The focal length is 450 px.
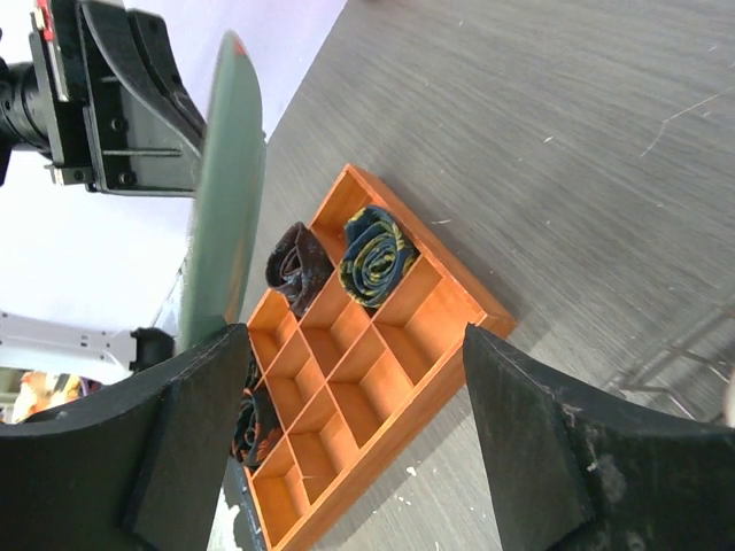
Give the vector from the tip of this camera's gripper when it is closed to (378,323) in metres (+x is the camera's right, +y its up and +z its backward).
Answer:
(0.018, -0.023, -0.282)

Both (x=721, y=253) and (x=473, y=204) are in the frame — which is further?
(x=473, y=204)

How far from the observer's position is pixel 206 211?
0.11 metres

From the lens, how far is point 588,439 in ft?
0.23

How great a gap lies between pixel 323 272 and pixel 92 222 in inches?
21.80

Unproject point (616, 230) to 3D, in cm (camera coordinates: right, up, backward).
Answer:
(18.8, 3.7, -33.1)

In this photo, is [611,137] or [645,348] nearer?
[645,348]

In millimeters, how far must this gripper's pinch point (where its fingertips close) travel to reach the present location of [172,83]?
206

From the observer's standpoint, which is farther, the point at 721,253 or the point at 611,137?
the point at 611,137

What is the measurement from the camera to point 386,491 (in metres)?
0.43

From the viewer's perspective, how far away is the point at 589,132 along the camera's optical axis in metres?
0.36

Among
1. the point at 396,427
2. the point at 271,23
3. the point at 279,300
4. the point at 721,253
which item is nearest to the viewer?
the point at 721,253

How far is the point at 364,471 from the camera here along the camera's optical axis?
42.0cm

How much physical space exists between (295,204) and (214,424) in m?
0.57

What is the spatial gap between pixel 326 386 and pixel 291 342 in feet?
0.29

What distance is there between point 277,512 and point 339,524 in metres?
0.08

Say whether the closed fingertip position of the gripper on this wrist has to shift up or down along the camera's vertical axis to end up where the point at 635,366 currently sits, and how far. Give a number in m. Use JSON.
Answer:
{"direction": "down", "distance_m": 0.041}

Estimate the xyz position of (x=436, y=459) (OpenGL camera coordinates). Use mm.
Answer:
(67, -159, -400)

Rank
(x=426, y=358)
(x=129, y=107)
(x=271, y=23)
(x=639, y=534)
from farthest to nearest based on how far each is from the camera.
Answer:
(x=271, y=23)
(x=426, y=358)
(x=129, y=107)
(x=639, y=534)

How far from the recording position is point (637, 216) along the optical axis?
0.32 meters

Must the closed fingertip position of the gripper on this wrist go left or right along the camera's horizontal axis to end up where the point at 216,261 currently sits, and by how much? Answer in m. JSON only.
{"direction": "left", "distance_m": 0.036}

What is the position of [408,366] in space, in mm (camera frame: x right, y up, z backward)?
(41, -76, -400)

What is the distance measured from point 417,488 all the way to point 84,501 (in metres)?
0.39

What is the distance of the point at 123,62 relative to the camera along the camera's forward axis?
239mm

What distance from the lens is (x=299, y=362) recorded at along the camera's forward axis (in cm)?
55.3

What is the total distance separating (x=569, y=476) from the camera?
0.07 meters

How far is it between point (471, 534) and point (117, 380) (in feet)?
1.57
